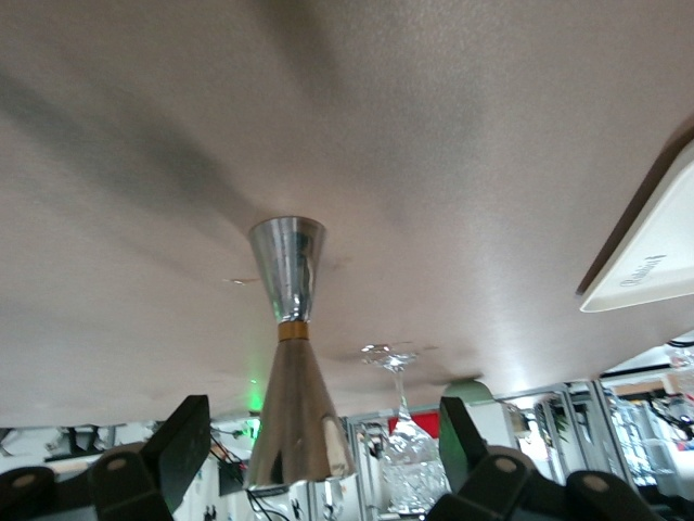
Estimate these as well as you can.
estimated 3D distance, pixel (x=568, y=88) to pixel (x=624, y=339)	75 cm
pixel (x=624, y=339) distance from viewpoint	75 cm
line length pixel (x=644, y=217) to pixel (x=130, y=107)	26 cm
